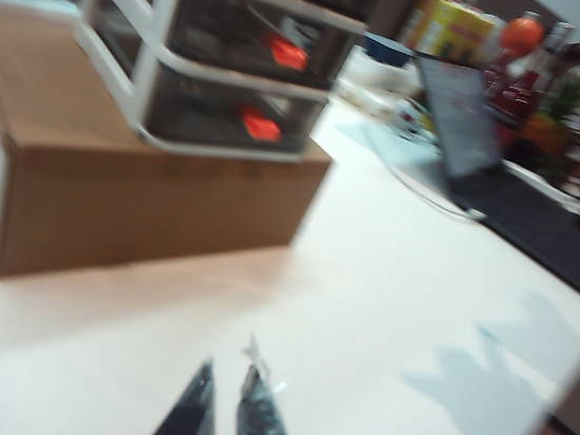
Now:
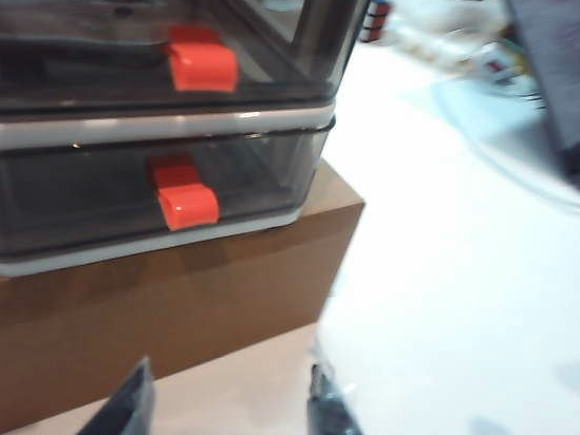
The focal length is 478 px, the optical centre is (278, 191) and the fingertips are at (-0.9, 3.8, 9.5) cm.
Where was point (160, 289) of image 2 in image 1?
[226, 185]
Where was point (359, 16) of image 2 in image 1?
[350, 46]
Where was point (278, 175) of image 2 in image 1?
[297, 128]
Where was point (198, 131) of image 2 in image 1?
[271, 89]
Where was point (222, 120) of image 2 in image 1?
[283, 86]
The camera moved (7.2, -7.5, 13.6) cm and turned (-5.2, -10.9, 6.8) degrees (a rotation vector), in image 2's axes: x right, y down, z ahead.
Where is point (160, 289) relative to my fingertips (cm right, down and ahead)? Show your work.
Match in image 1: (226, 185)
Lens distortion: small
Without the rotation = (226, 185) rotated by (5.2, 10.9, -6.8) degrees = (314, 142)
Disparity in x = 314 - 160 = 154 px
Pixels from centre = 314 - 278 = 36 px
Depth = (focal length · move right - pixels from centre · move ahead) / disparity = (478 · 7.2 - 36 · 13.6) / 154 = (3441.6 - 489.6) / 154 = 2952 / 154 = 19.2 cm
Right of the camera = (x - centre x) · depth / focal length = (160 - 278) · 19.2 / 478 = -4.7 cm
Down from the camera = (y - centre y) · depth / focal length = (289 - 191) · 19.2 / 478 = 3.9 cm
Offset = (right, down, depth) - fingertips = (-4.7, 3.9, 19.2) - (-0.9, 3.8, 9.5) = (-3.8, 0.1, 9.7) cm
Is that point where the fingertips would close? no
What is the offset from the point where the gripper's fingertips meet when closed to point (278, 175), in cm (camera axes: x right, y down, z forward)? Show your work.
Match in image 1: (297, 128)
Lens distortion: small
Without the rotation = (297, 128) rotated by (5.2, 10.9, -6.8) degrees = (380, 74)
Disparity in x = 380 - 278 = 102 px
Pixels from centre = 380 - 278 = 102 px
Depth = (focal length · move right - pixels from centre · move ahead) / disparity = (478 · 7.2 - 102 · 13.6) / 102 = (3441.6 - 1387.2) / 102 = 2054.4 / 102 = 20.1 cm
Right of the camera = (x - centre x) · depth / focal length = (278 - 278) · 20.1 / 478 = 0.0 cm
Down from the camera = (y - centre y) · depth / focal length = (175 - 191) · 20.1 / 478 = -0.7 cm
Offset = (right, down, depth) - fingertips = (0.0, -0.7, 20.1) - (-0.9, 3.8, 9.5) = (0.9, -4.5, 10.6) cm
Is that point where the fingertips would close? no
